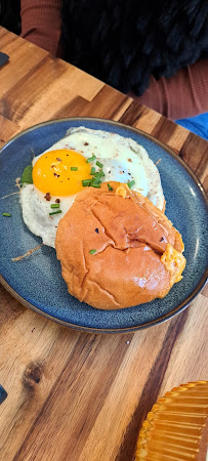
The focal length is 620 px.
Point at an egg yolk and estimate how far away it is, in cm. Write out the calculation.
Location: (60, 172)
Edge pixels: (33, 176), (90, 168)
Span in the image = √((90 − 33)² + (176 − 168)²) = 58 px
Actual span ≈ 5.1 cm
Depth = focal length × actual span / span in the image = 620 × 5.1 / 58 = 54.5 cm
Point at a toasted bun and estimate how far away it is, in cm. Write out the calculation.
Location: (118, 248)
Edge pixels: (67, 213), (171, 286)
Span in the image = √((171 − 67)² + (286 − 213)²) = 127 px
Actual span ≈ 10.1 cm
Depth = focal length × actual span / span in the image = 620 × 10.1 / 127 = 49.3 cm
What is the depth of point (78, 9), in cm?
66.1
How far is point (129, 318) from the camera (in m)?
0.510
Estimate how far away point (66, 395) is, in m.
0.487
